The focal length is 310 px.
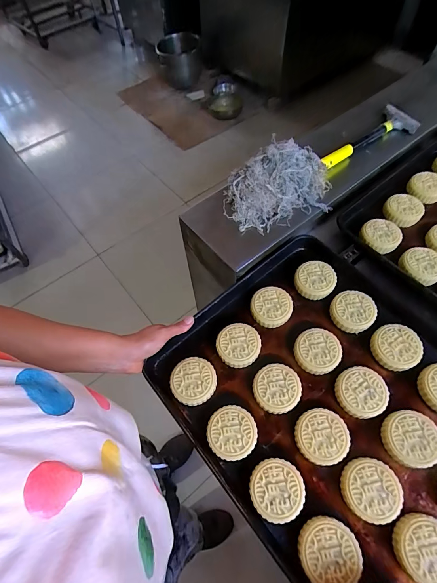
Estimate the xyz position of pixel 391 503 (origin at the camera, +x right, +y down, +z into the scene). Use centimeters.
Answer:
(22.0, 27.0, 39.0)

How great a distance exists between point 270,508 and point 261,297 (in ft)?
1.004

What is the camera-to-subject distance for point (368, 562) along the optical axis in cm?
38.3

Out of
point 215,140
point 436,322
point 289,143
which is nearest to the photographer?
point 436,322

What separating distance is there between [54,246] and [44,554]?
190.6cm

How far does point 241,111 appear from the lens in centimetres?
254.6

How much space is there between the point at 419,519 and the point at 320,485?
119 millimetres

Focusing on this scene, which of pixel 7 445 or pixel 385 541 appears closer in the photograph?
pixel 7 445

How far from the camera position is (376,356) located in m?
0.490

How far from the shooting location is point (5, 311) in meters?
0.372

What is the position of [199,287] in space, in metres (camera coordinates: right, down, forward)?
(-0.050, -0.010, 0.820)

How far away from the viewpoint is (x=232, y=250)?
62.5 centimetres

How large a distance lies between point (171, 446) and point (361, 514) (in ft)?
2.961

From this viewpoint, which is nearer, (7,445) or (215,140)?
(7,445)

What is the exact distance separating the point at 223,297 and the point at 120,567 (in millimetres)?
386

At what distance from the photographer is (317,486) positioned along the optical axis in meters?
0.424

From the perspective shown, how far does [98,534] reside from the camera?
0.213 m

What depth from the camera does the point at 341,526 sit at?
0.385m

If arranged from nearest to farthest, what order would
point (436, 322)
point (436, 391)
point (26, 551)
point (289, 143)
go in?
point (26, 551) < point (436, 391) < point (436, 322) < point (289, 143)

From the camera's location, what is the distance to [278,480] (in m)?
0.409

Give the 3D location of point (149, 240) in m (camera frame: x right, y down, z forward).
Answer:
(-0.425, -0.313, 1.883)

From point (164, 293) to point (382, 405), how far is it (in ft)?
5.115

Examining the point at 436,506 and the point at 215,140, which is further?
the point at 215,140
